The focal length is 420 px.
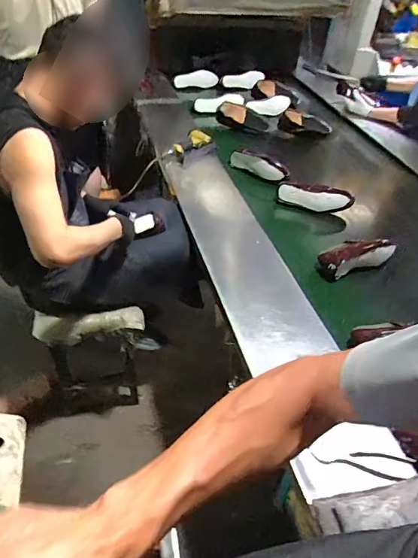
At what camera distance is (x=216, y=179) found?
169.2 centimetres

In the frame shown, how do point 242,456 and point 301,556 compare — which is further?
point 301,556

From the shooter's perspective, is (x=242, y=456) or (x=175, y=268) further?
(x=175, y=268)

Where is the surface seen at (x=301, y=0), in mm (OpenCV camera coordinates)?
(510, -1530, 2314)

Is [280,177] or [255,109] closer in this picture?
[280,177]

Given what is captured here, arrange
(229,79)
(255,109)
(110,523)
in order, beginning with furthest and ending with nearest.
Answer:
1. (229,79)
2. (255,109)
3. (110,523)

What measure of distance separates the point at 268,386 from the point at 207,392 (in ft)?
4.461

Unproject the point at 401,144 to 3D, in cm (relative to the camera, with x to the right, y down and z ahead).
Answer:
(102.4, -71.2, 223.7)

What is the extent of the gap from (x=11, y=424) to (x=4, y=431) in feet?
0.057

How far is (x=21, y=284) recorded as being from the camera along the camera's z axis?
126.2 cm

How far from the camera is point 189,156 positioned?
66.75 inches

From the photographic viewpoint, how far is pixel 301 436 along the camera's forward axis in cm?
40.7

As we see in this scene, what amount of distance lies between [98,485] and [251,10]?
241.1 cm

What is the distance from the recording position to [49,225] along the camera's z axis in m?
0.908

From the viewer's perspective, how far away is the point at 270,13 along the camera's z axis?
239.0 centimetres

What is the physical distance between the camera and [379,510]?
684 mm

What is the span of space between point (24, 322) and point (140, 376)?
957 millimetres

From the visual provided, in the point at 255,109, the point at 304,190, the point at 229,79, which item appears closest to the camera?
the point at 304,190

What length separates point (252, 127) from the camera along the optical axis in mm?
2034

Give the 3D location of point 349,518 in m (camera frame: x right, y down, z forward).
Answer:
(0.229, 0.389, 0.686)

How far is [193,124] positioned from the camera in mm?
1953

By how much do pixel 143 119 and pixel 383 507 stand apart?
1.944 metres

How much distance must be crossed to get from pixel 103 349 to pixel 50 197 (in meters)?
0.843
